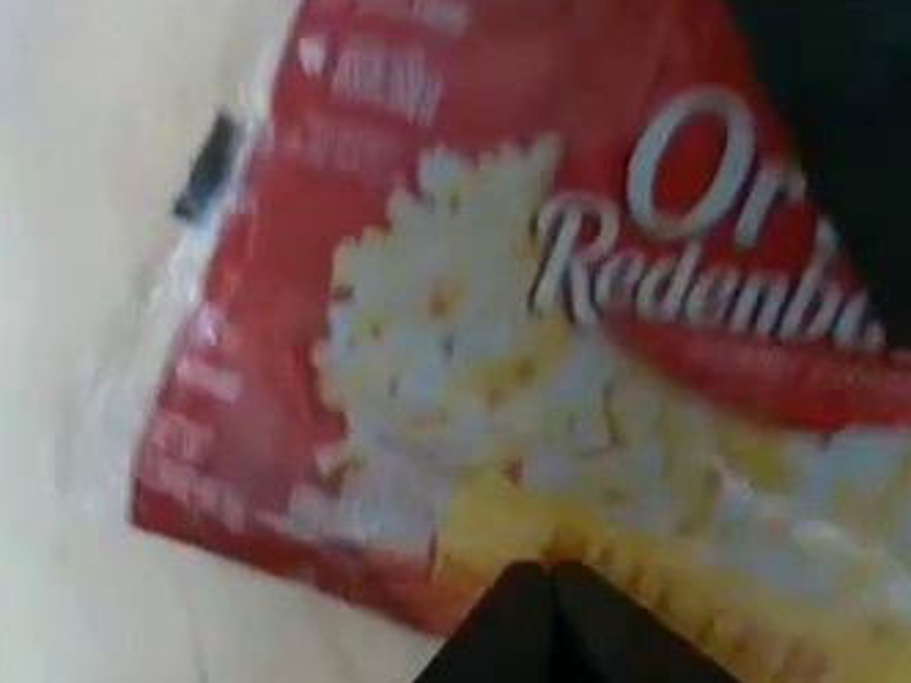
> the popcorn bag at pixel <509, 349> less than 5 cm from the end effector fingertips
Yes.
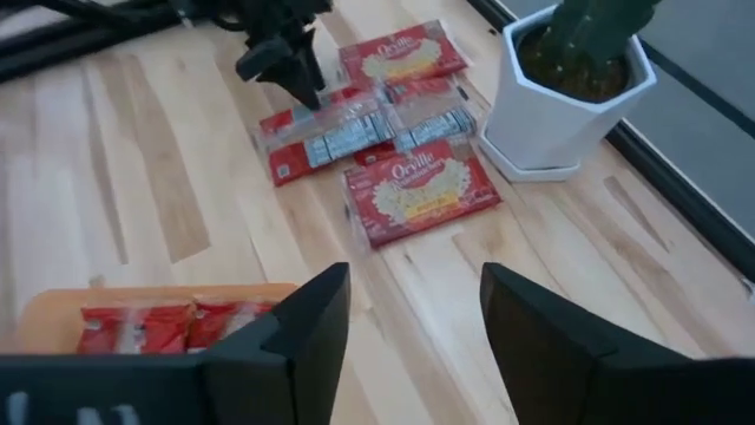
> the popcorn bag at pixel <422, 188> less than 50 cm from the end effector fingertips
Yes.
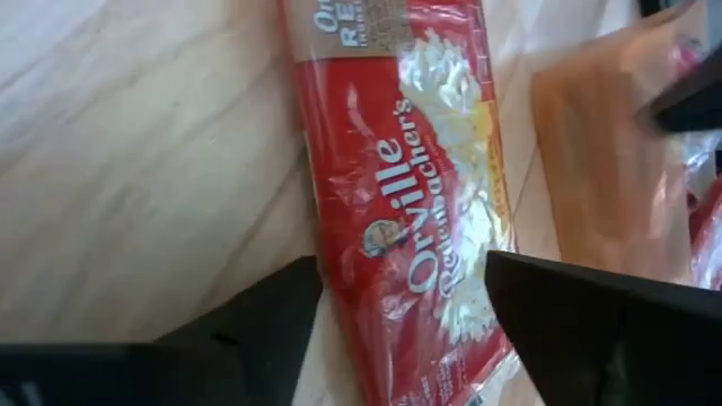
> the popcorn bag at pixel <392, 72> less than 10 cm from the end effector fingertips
Yes.
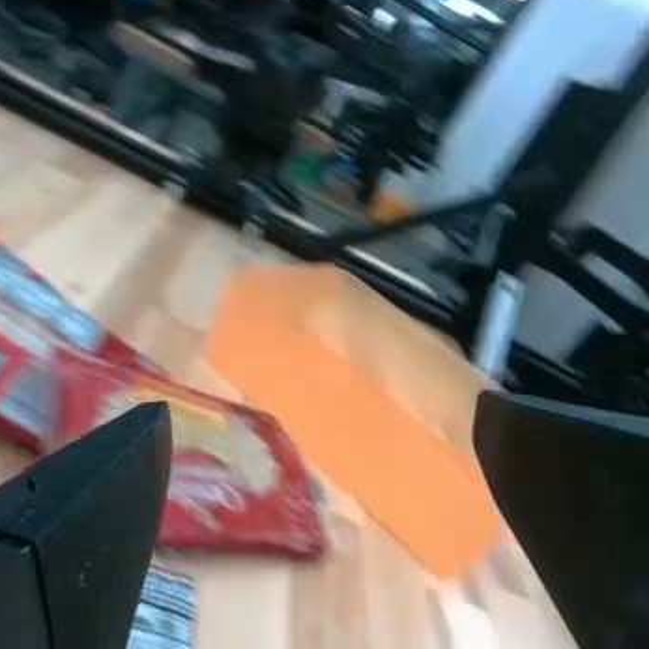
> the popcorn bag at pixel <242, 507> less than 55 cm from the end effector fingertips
Yes.
